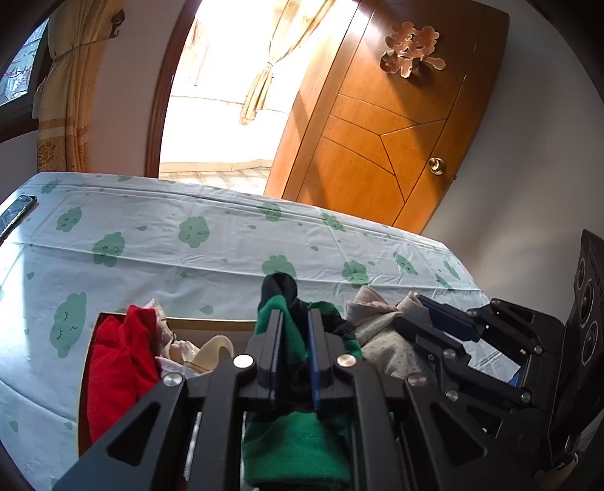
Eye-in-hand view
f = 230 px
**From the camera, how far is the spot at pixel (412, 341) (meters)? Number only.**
0.134

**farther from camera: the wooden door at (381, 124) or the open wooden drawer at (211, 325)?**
wooden door

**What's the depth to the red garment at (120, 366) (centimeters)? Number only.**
9.8

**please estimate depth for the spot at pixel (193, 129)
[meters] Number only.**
2.161

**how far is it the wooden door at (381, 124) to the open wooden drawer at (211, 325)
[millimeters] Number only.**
1031

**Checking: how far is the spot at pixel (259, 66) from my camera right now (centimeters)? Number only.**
208.9

